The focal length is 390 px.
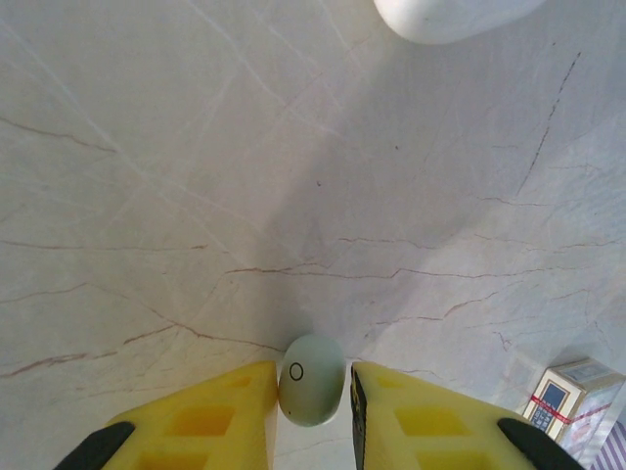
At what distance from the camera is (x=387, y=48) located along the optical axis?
8.1 cm

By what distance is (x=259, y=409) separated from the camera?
68 millimetres

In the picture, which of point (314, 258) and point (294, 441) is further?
point (294, 441)

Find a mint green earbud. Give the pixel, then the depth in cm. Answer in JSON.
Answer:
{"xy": [311, 378], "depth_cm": 8.8}

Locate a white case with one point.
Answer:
(452, 14)

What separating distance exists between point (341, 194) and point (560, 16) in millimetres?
83

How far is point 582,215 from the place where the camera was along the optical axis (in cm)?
15.9

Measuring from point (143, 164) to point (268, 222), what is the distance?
27 millimetres

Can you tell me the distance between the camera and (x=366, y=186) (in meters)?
0.092

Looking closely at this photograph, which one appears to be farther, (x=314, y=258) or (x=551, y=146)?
(x=551, y=146)

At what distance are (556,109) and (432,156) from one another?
0.055 meters

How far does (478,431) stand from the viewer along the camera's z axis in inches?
2.35

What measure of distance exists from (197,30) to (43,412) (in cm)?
7.4

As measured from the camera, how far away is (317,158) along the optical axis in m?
0.082

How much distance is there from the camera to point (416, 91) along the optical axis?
0.293 ft

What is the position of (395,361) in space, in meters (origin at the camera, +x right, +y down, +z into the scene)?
(0.029, 0.041, 0.125)

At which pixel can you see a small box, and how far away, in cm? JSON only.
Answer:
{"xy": [573, 392], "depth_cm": 19.0}

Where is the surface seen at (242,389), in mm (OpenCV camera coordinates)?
(-13, 30, 75)

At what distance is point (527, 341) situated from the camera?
176mm

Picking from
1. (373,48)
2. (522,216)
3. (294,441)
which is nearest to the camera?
(373,48)
